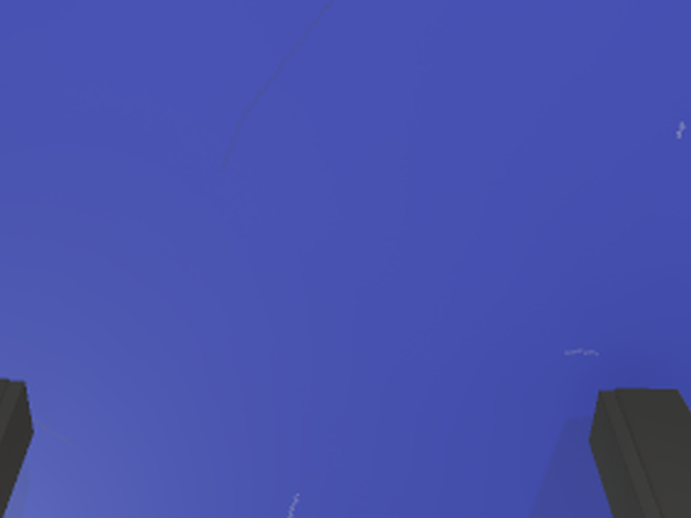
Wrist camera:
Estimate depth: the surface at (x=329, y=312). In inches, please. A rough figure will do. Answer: I'd say 6in.
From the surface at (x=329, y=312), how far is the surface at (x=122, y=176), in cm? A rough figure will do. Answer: I'd say 4cm.
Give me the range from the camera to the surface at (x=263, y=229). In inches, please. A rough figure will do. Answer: The camera is 6in from the surface at (x=263, y=229).
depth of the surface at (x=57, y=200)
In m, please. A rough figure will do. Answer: It's roughly 0.15m from the lens.
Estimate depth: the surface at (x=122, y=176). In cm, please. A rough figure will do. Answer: The depth is 15cm.
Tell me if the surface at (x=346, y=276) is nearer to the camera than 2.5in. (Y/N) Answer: N
